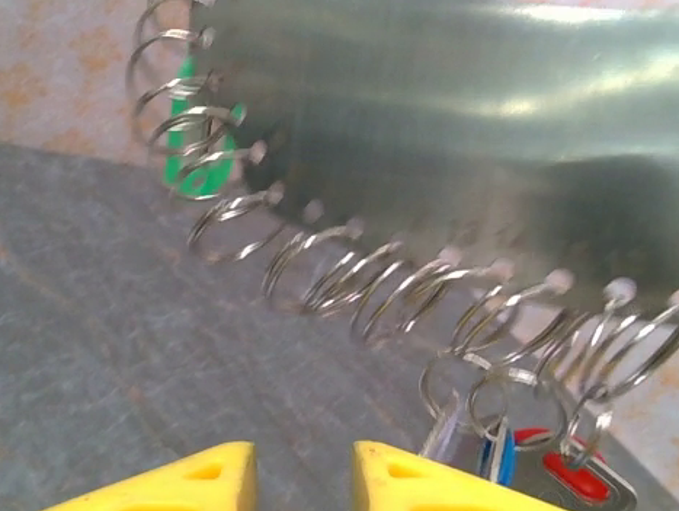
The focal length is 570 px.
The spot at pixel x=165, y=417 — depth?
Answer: ~14.7 inches.
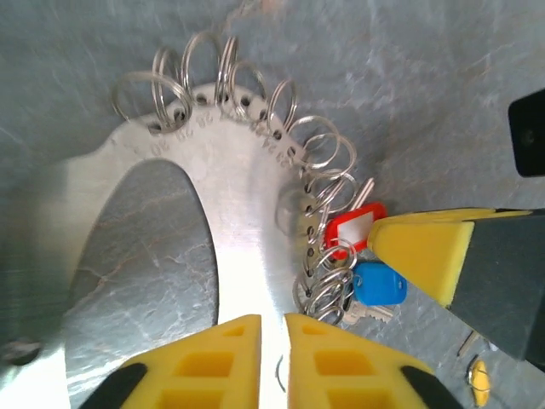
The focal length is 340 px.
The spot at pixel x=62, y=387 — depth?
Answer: ~4.0 inches.
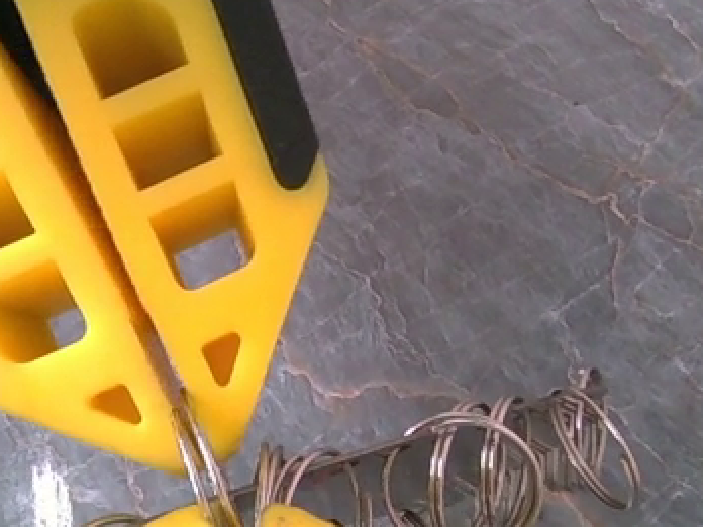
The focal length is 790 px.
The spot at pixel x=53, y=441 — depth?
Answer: ~9.8 inches.
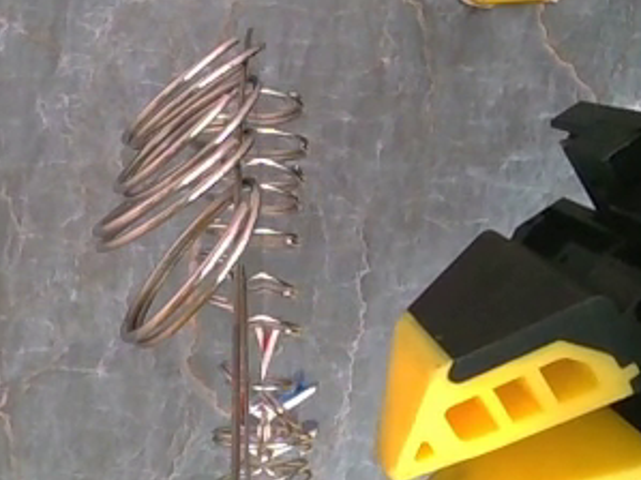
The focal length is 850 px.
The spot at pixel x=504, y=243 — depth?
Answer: ~8.8 inches.
